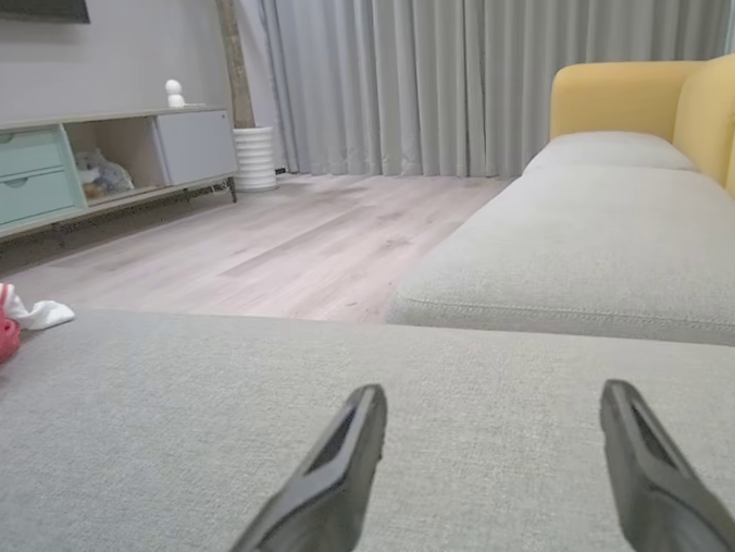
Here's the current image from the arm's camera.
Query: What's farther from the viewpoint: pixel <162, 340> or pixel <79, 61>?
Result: I'd go with pixel <79, 61>.
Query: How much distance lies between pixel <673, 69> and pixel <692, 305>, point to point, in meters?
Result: Just about 2.39 metres.
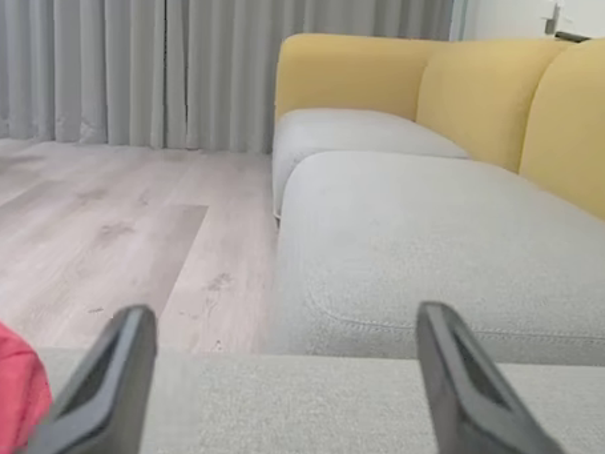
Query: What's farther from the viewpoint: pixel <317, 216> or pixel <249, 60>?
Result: I'd go with pixel <249, 60>.
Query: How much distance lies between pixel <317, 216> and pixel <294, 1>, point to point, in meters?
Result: Just about 2.90 metres.
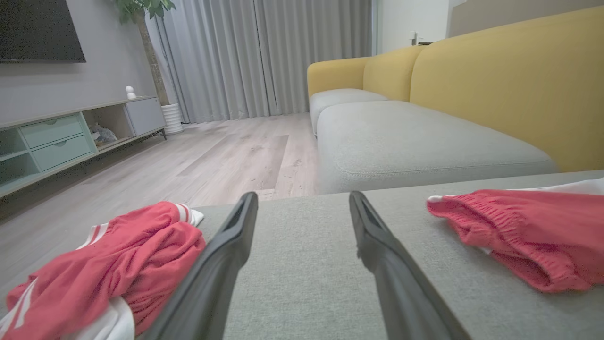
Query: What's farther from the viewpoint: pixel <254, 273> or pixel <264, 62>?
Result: I'd go with pixel <264, 62>.
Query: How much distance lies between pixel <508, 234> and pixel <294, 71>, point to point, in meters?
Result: Just about 3.59 metres.
